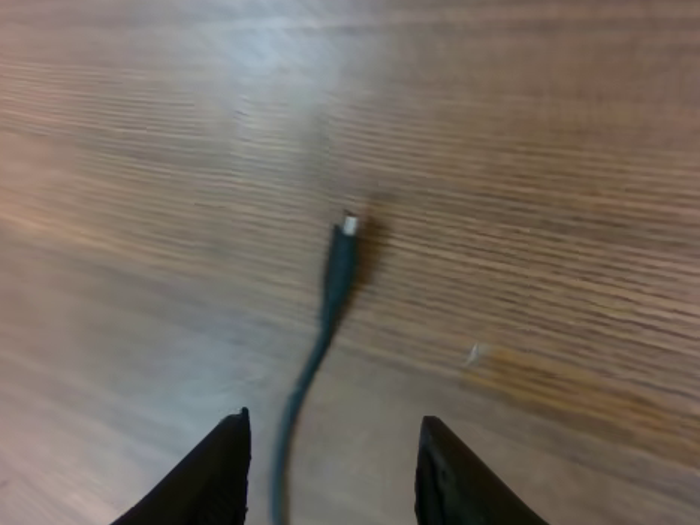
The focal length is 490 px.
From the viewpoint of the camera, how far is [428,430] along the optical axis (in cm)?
8.7

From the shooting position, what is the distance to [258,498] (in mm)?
203

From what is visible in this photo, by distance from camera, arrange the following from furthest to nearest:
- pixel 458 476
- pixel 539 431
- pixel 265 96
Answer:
1. pixel 265 96
2. pixel 539 431
3. pixel 458 476

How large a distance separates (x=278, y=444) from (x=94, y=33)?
0.188 metres

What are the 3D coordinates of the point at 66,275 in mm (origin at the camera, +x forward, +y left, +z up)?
(233, 140, -7)

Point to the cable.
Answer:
(289, 418)

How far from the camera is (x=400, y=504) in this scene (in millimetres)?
175

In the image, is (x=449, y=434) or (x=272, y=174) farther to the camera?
(x=272, y=174)

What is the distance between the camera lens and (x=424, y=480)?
88 millimetres

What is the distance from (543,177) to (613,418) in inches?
2.82

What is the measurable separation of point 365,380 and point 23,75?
215 mm

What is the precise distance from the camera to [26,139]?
23.0cm

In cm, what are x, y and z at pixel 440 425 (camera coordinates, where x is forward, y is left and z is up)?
(8.7, -1.6, -2.9)

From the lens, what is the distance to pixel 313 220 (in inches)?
6.72

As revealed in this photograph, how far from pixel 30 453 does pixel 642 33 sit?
34.3 cm

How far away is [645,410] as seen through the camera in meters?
0.137

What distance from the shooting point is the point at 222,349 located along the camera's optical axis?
0.198 meters

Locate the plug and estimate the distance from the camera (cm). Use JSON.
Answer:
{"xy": [341, 261], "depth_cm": 16.7}

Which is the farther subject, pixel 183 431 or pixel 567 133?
pixel 183 431
